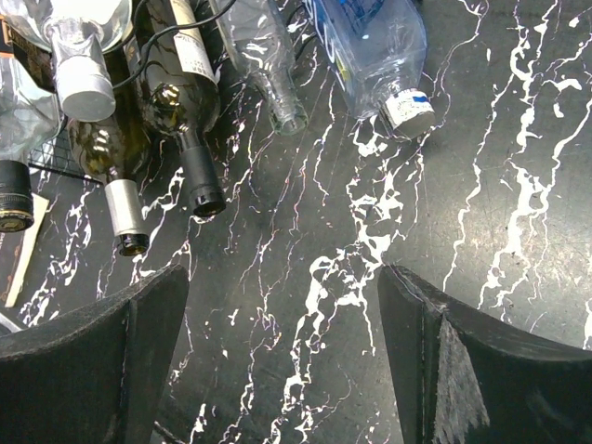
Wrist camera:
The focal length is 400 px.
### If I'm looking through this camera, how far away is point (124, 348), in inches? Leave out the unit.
3.8

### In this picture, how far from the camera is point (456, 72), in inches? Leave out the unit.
12.7

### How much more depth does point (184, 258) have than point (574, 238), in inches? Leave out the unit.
5.5

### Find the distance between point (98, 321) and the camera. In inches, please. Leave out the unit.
3.5

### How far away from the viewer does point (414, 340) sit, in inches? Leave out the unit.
4.1

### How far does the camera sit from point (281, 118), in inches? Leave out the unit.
12.8

